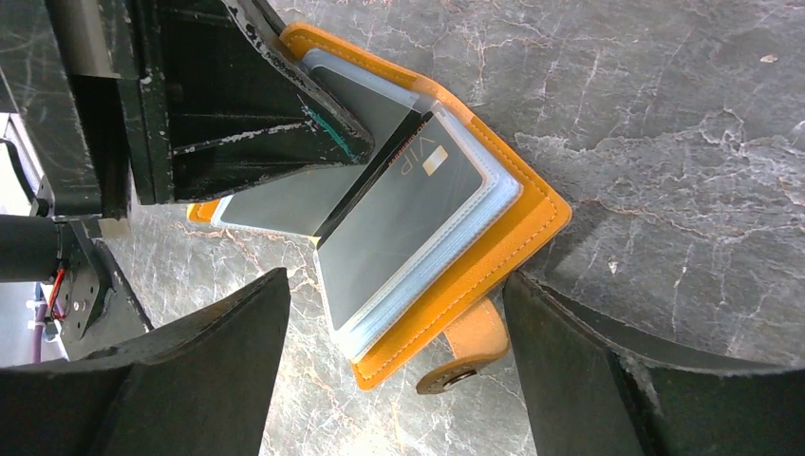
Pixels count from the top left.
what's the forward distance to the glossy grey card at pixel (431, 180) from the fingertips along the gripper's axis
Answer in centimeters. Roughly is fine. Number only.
3
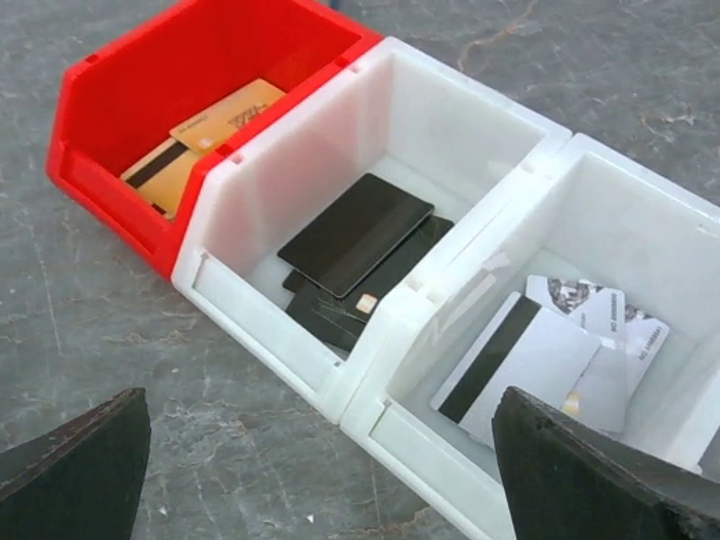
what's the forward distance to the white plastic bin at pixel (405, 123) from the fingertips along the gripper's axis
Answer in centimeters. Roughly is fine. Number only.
24
